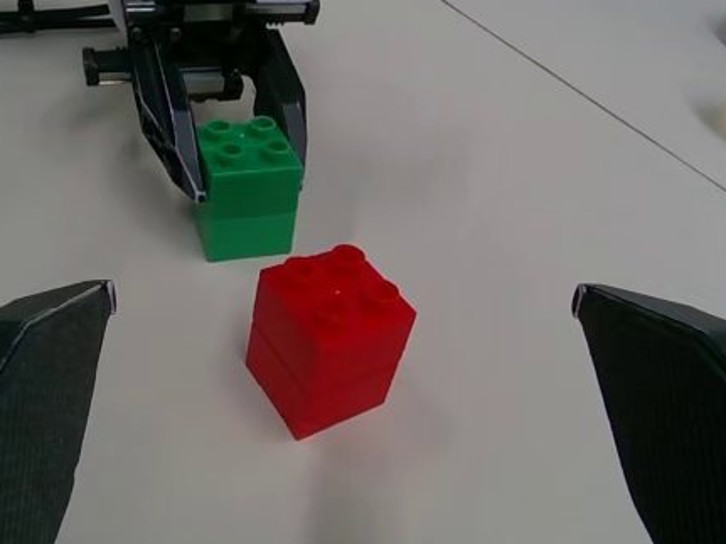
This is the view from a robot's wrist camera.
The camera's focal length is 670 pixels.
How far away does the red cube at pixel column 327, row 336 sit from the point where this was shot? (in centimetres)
16.0 centimetres.
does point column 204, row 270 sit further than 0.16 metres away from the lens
Yep.
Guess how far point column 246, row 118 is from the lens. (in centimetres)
31.0 centimetres.
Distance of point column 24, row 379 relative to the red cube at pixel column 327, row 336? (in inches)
3.8 inches.
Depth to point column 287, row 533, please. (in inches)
6.4 inches.
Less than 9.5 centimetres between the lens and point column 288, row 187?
Nope.
